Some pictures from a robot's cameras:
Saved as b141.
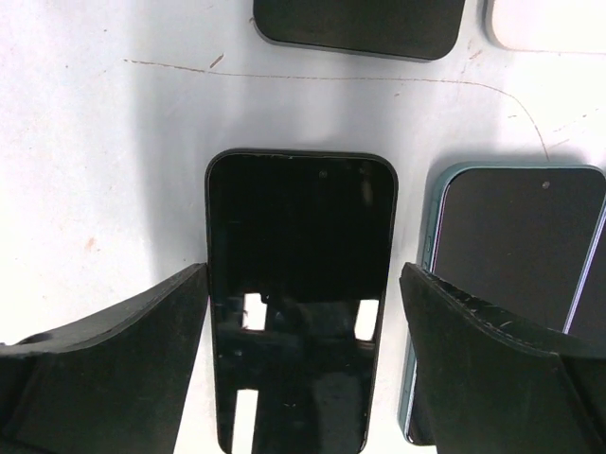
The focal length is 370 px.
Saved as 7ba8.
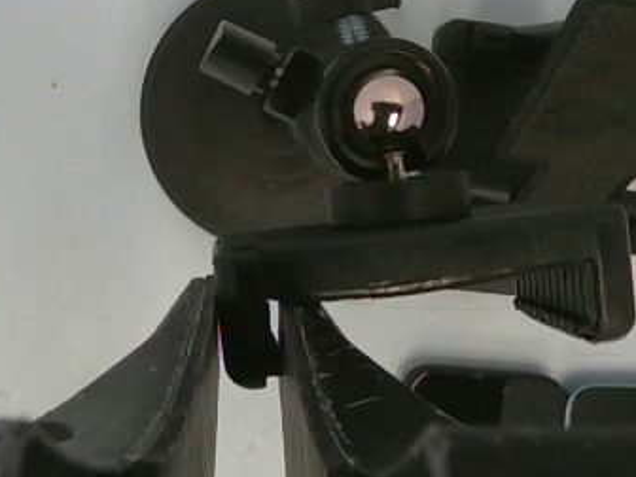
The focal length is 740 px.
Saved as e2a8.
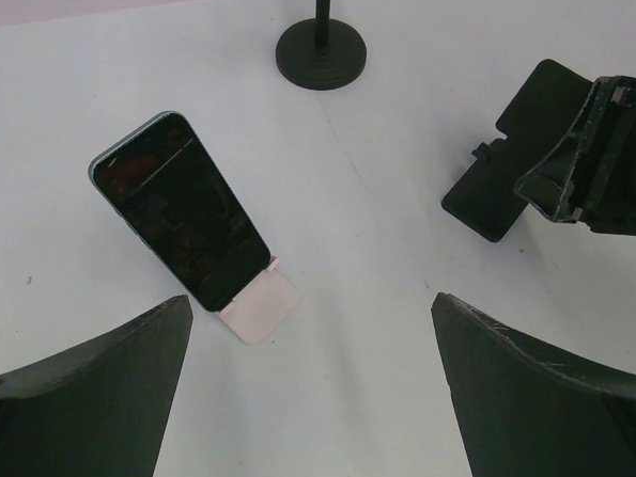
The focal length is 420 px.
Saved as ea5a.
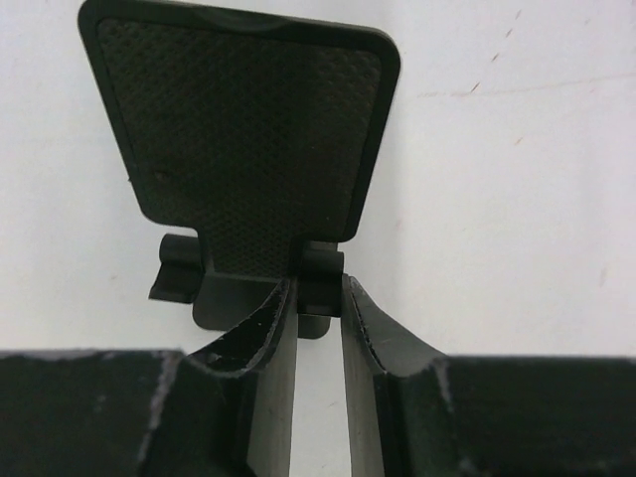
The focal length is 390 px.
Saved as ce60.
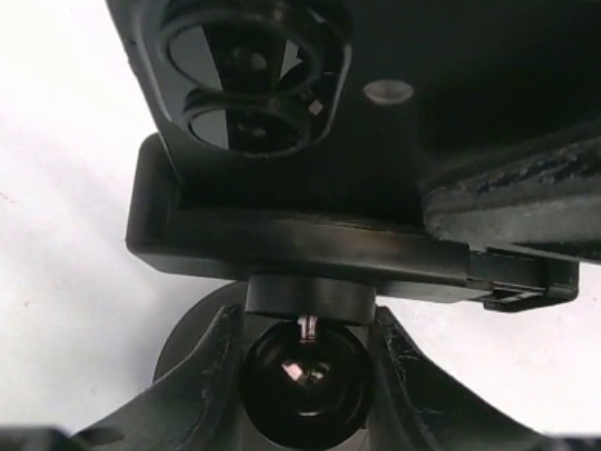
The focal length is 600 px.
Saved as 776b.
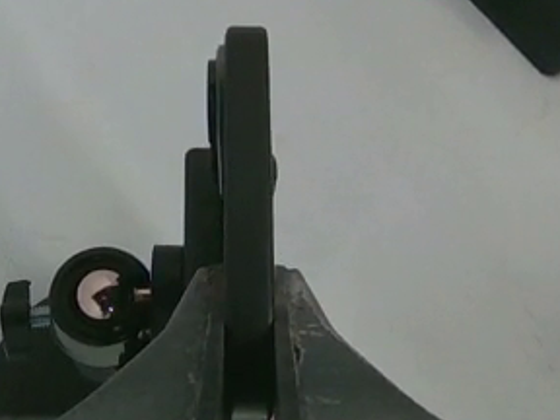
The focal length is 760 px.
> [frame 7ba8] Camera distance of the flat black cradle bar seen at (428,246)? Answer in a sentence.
It's roughly 14.2 centimetres from the lens.
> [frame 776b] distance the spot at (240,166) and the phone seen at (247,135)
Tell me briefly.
~0.6 centimetres
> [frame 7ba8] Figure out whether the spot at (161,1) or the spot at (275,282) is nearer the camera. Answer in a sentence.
Pretty sure it's the spot at (275,282).
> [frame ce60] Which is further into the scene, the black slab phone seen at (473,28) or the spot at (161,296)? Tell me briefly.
Farther: the spot at (161,296)
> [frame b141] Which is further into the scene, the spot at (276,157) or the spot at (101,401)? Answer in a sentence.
The farther one is the spot at (276,157).
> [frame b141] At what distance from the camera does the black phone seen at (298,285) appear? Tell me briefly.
Roughly 15.3 centimetres.
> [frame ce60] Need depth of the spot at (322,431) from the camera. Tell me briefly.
Roughly 11.9 centimetres from the viewpoint.
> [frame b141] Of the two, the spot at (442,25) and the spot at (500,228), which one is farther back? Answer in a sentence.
The spot at (500,228) sits farther back.
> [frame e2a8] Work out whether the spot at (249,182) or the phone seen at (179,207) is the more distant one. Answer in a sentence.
It would be the spot at (249,182).
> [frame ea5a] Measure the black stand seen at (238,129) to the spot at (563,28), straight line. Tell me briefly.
About 20.8 centimetres.
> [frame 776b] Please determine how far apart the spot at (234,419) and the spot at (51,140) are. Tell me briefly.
31.7 centimetres or so.
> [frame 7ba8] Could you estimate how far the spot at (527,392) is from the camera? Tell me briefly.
Roughly 32.9 centimetres.
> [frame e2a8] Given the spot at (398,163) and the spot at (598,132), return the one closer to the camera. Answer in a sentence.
The closer one is the spot at (598,132).
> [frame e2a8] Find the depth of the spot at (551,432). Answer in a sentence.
Its depth is about 7.5 centimetres.
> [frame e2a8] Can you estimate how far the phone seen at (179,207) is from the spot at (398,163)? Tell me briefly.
About 25.9 centimetres, straight-line.
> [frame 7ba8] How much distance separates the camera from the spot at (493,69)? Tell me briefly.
31.2 centimetres.
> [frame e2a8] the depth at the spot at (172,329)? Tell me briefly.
13.0 centimetres or so.
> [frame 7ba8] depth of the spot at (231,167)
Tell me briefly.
29.8 centimetres from the camera.
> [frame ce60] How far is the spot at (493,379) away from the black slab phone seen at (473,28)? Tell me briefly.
~27.1 centimetres
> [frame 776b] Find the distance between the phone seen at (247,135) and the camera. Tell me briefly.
Estimated at 12.5 centimetres.
